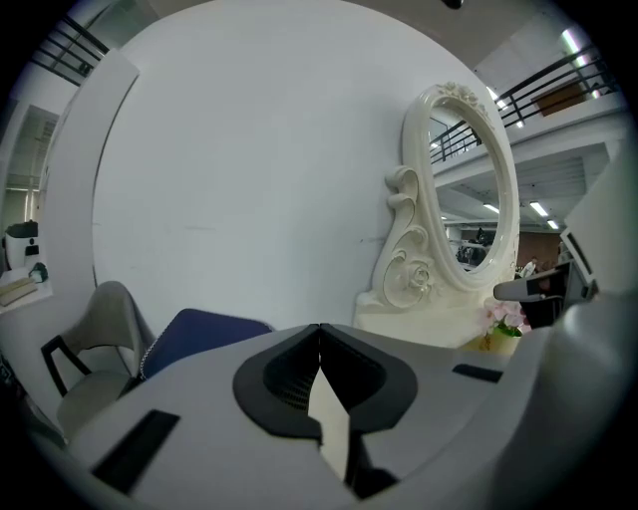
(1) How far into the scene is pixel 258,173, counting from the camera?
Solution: About 11.7 inches.
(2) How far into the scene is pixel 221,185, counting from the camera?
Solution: About 11.6 inches.
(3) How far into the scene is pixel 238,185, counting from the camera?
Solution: About 11.8 inches.
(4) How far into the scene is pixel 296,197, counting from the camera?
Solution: About 12.2 inches.
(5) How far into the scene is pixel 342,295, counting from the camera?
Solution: About 13.4 inches.
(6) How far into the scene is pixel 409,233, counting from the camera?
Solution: About 11.4 inches.
